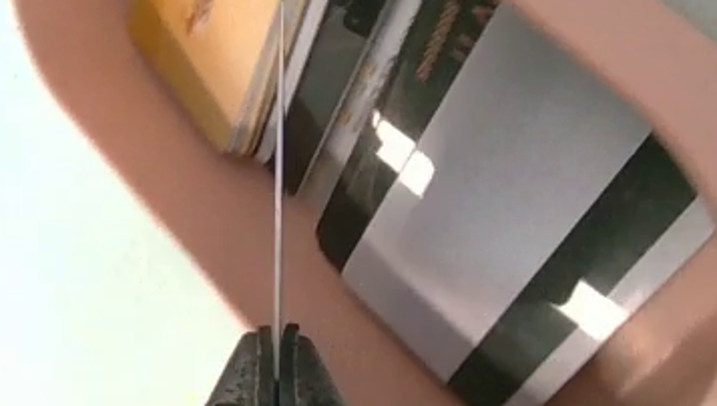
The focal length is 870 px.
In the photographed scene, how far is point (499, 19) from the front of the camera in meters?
0.165

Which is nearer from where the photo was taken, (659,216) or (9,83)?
(659,216)

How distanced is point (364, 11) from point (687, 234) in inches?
3.04

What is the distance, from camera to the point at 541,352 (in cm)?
17.7

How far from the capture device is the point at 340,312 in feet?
0.654

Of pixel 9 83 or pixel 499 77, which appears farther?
pixel 9 83

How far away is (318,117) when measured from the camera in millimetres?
199

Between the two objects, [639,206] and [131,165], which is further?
[131,165]

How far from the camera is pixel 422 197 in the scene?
187 mm

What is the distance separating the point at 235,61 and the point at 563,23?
0.099 m

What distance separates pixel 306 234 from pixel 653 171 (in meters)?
0.086

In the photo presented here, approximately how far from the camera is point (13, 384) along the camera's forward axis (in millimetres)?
407

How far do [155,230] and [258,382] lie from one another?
181mm

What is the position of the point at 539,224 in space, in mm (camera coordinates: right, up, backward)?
(34, -4, -171)

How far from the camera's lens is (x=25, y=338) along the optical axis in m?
0.381

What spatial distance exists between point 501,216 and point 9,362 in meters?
0.308

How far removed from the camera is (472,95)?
0.172 meters

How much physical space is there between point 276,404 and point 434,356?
0.095 m

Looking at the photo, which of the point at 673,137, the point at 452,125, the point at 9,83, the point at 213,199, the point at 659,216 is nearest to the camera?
the point at 673,137

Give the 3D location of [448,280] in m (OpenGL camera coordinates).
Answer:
(0.019, -0.017, -0.188)

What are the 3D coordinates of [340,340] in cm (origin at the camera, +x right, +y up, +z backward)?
(-0.5, -3.2, -19.7)

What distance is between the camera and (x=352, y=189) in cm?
19.8

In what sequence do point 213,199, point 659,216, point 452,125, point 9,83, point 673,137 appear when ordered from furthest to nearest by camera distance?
point 9,83
point 213,199
point 452,125
point 659,216
point 673,137
